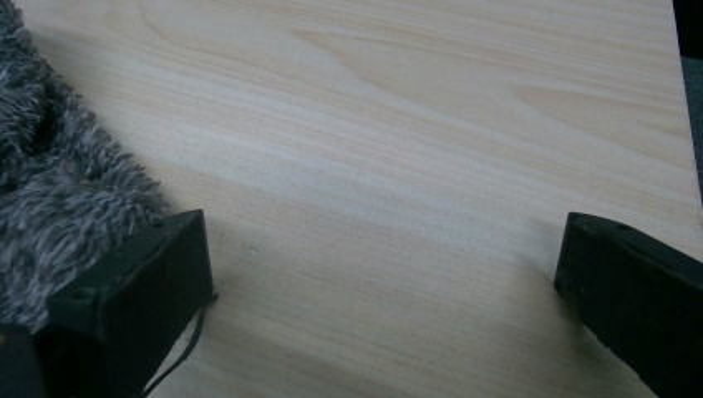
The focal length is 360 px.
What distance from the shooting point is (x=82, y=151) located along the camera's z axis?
10.2cm

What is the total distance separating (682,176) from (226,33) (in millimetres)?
169

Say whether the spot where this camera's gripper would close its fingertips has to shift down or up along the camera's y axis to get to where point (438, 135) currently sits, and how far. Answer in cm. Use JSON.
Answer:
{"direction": "up", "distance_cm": 2.8}

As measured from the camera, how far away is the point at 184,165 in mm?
117

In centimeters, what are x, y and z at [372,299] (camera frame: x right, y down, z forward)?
(0.6, 2.7, 9.7)

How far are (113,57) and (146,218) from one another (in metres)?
0.088

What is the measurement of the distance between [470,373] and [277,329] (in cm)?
5.0

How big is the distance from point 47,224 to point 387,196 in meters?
0.089

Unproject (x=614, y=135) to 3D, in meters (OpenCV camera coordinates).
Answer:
(0.089, -0.022, 0.121)

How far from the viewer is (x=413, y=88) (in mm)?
131

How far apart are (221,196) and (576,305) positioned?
4.04 inches

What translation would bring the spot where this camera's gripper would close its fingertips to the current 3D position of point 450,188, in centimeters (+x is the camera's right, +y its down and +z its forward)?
(2.2, -1.0, 0.0)

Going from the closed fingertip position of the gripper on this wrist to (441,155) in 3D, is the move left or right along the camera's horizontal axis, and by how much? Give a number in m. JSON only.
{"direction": "right", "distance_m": 0.021}

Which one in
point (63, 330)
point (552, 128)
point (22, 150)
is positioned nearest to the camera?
point (63, 330)

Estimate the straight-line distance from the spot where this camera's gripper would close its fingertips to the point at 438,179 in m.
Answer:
0.023

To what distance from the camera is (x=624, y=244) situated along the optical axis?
0.217ft

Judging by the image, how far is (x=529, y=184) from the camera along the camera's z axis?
11.3 cm

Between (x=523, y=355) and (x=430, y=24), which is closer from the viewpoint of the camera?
(x=523, y=355)

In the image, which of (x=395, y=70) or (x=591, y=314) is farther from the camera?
(x=395, y=70)

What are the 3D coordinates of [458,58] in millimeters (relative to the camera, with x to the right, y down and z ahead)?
(41, -53, 137)

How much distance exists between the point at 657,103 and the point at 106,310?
171 mm

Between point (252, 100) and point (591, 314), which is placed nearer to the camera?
point (591, 314)

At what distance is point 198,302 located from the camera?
7.9cm

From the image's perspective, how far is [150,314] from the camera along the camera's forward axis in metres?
0.062

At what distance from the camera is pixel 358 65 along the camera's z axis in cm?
13.6

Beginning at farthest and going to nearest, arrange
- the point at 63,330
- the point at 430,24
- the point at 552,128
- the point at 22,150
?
1. the point at 430,24
2. the point at 552,128
3. the point at 22,150
4. the point at 63,330

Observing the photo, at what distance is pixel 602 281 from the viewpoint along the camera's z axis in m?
0.071
